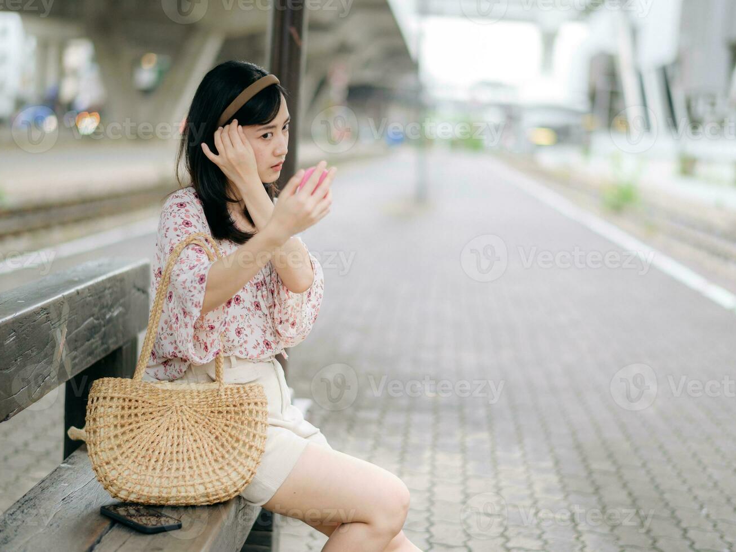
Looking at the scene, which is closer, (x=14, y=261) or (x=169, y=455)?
(x=169, y=455)

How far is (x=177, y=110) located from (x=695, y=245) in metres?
26.1

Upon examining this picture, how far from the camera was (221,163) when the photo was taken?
94.0 inches

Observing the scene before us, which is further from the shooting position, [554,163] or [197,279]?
[554,163]

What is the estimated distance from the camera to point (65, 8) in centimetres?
3425

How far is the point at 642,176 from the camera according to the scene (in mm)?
30102

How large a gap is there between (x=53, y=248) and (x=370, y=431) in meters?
7.62

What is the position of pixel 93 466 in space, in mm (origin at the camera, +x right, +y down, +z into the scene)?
(-694, 481, 2155)

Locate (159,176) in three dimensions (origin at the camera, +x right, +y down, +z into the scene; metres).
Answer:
(-5.63, -2.68, 23.04)

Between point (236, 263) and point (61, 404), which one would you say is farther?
point (61, 404)

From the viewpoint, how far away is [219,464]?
2235mm

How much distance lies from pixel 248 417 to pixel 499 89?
6364cm

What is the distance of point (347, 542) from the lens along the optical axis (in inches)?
91.6

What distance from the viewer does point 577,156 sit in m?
48.9

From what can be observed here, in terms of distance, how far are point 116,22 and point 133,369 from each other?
34204mm

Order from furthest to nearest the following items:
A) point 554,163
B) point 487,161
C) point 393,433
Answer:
point 487,161, point 554,163, point 393,433

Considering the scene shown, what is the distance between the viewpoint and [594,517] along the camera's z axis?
4.08 metres

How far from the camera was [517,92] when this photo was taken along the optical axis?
250 feet

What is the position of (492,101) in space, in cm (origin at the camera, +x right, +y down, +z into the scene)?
(1118, -1571, 7642)

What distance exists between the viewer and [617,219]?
19428 mm

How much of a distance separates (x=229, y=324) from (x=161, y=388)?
0.30 meters

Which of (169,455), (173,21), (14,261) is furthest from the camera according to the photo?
(173,21)

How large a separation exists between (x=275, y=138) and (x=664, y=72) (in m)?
50.1
